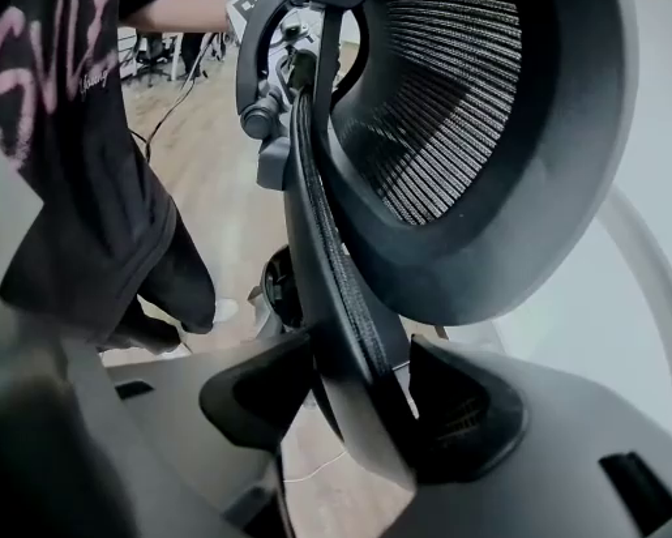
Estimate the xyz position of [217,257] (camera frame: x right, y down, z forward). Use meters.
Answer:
(-0.673, -0.048, 1.059)

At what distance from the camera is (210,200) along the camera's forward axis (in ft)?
3.901

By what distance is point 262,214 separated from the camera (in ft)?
4.310

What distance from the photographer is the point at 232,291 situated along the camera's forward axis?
1.019m

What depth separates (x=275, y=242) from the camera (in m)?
1.260

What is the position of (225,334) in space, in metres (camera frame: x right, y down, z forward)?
(-0.543, 0.328, 0.920)

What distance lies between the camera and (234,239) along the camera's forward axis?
1147mm

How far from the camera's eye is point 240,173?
139.5 centimetres

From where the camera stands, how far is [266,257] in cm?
118.6

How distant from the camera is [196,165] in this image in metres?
1.256

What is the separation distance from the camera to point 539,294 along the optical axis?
2.619 ft

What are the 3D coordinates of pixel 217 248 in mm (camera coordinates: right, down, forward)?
(-690, -101, 1081)
